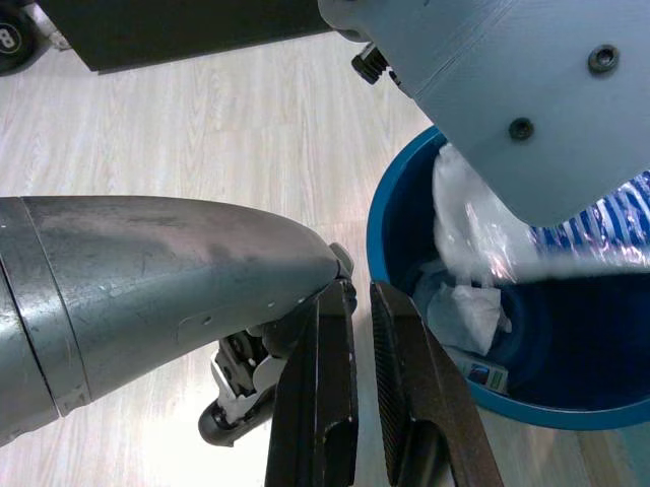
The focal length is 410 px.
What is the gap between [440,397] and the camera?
2.73 inches

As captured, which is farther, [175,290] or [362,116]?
[362,116]

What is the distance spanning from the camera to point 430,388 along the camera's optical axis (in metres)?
0.071

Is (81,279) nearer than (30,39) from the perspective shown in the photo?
Yes

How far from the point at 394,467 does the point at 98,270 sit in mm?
128

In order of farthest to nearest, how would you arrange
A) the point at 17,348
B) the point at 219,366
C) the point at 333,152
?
the point at 333,152
the point at 219,366
the point at 17,348

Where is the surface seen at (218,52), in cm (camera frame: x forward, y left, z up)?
(85.5, 22.3, 38.9)

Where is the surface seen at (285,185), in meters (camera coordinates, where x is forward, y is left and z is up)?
(0.714, 0.069, 0.094)

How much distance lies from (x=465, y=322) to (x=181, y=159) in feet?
1.841

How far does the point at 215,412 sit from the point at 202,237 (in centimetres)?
40.3

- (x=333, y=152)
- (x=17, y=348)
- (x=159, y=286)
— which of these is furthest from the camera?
(x=333, y=152)

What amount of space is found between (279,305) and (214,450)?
1.364ft

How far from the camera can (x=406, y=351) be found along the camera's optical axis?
0.078 metres

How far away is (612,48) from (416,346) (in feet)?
0.263

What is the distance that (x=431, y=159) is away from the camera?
374 millimetres

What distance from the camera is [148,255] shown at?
16.9 cm

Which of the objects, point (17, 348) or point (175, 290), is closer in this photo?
point (17, 348)

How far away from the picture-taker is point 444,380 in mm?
73

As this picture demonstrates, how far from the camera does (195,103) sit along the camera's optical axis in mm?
812

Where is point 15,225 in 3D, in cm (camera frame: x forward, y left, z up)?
(14.4, 10.9, 0.5)

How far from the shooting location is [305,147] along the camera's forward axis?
74.3 cm

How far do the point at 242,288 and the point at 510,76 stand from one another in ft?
0.507

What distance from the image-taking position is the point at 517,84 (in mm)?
101
